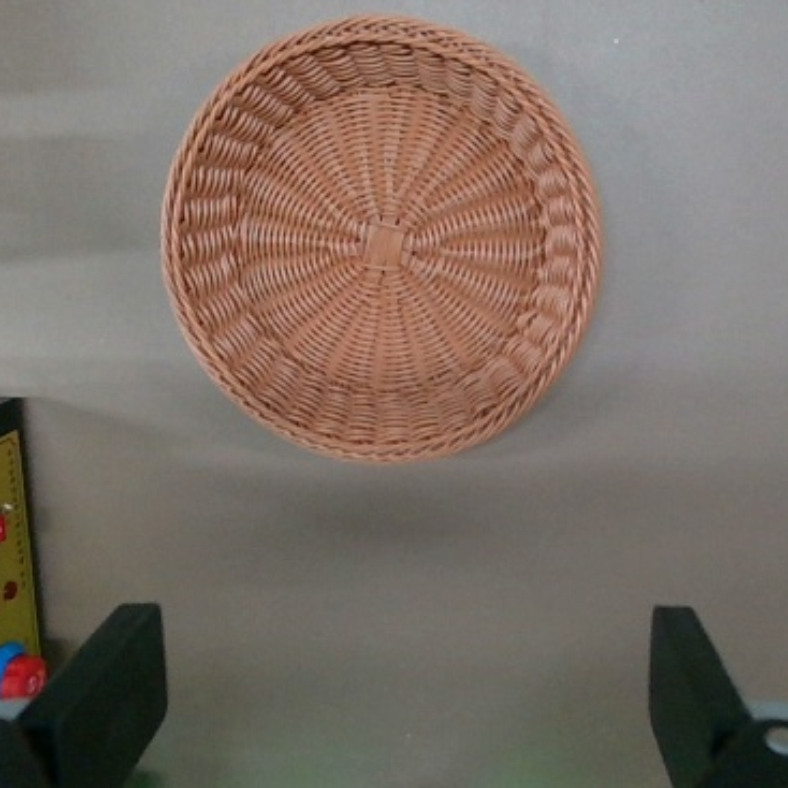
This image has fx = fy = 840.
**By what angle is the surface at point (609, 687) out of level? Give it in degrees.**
0°

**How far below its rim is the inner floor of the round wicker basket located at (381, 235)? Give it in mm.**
42 mm

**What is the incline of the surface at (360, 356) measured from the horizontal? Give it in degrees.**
3°

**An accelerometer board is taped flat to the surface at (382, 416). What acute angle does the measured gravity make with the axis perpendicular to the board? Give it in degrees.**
48°

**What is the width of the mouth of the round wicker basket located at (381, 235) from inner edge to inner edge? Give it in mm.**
273 mm

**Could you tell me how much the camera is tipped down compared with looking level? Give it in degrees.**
74°

